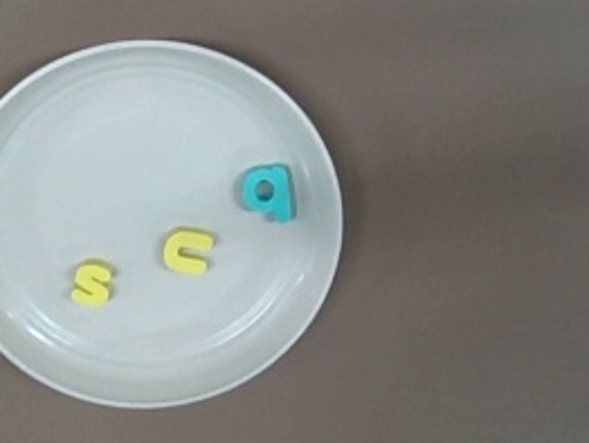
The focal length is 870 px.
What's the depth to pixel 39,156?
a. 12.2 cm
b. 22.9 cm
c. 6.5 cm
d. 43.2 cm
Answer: d
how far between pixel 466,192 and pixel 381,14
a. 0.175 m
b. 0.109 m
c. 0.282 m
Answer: b
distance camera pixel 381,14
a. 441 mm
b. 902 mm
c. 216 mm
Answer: a
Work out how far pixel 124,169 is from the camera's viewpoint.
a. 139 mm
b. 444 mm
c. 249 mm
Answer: b
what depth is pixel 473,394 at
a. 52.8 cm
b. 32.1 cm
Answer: a
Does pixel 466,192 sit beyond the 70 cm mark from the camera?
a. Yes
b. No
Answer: b
